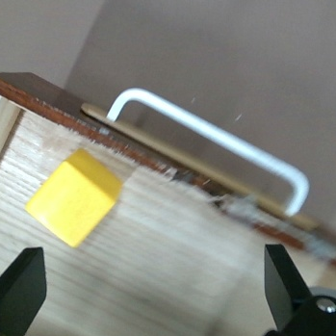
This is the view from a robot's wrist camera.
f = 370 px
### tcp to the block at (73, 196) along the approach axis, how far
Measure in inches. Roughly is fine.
4 inches

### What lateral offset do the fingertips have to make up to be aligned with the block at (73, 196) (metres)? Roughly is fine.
left by 0.07 metres

